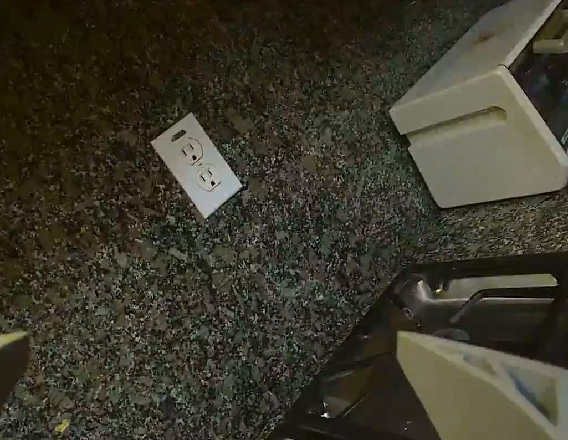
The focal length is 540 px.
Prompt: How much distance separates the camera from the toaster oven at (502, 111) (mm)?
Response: Close to 703 mm.

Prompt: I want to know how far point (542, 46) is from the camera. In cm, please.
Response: Point (542, 46) sits about 70.8 cm away.

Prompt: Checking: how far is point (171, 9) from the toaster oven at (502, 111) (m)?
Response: Close to 0.441 m.

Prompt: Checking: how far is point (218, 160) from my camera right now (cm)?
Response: Maybe 66.1 cm.

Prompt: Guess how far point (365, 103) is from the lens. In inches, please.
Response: It's roughly 32.2 in from the lens.

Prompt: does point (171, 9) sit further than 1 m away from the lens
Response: no

